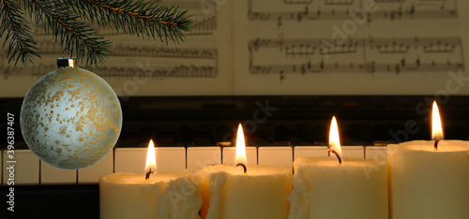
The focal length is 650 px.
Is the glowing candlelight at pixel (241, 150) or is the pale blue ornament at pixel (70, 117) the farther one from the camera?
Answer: glowing candlelight
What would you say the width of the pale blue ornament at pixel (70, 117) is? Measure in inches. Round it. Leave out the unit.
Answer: 2
